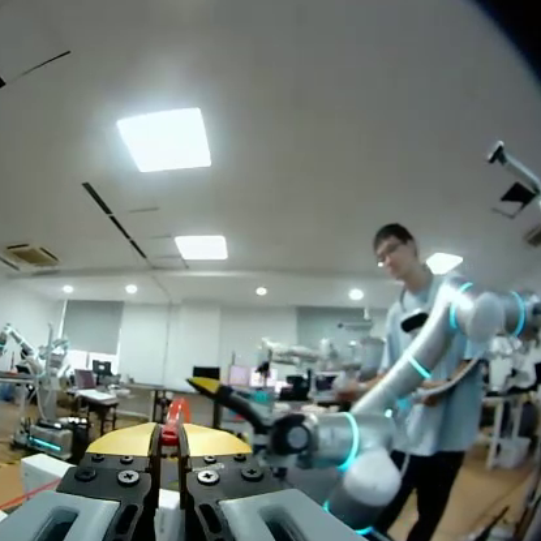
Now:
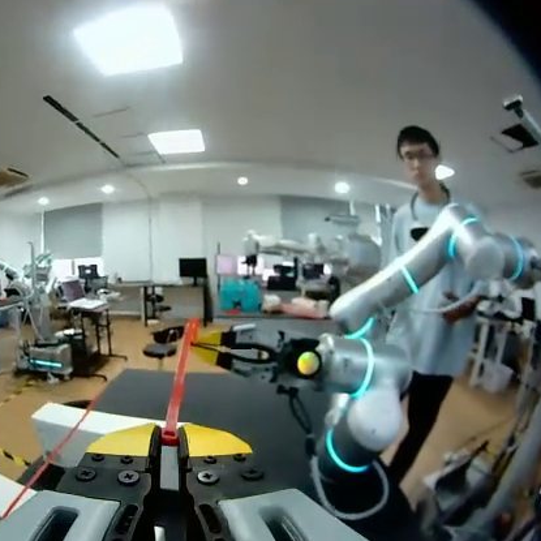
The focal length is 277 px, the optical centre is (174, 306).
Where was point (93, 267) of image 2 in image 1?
[107, 364]
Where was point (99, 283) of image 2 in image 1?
[111, 380]
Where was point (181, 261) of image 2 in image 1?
[195, 369]
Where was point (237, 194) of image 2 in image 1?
[256, 305]
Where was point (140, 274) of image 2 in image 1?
[152, 378]
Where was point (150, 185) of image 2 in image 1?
[172, 290]
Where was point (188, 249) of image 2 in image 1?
[203, 358]
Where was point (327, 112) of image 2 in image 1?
[342, 217]
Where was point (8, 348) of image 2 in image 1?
[9, 421]
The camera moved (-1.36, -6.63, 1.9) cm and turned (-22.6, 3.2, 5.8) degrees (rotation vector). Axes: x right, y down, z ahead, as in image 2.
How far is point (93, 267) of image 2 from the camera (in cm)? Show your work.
Match in image 1: (107, 364)
Lens distortion: small
Corrected for the turn = (107, 364) rotated by (22.6, -3.2, -5.8) degrees = (92, 261)
Parallax in y = 261 - 267 = -6 px, too small to triangulate
Depth by eye ~ 542.6 cm
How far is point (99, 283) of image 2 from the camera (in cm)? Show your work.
Match in image 1: (111, 380)
Lens distortion: small
Corrected for the turn = (111, 380) rotated by (22.6, -3.2, -5.8) degrees = (99, 276)
Parallax in y = 276 - 283 = -7 px, too small to triangulate
Depth by eye ~ 507.2 cm
